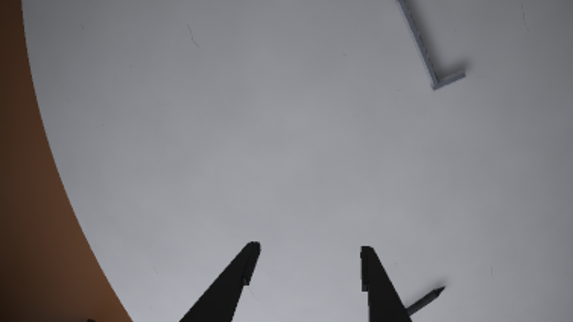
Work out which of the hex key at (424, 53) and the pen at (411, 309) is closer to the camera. the hex key
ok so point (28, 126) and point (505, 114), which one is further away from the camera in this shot point (28, 126)
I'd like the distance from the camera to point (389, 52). 7.2 inches
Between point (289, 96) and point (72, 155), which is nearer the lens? point (289, 96)
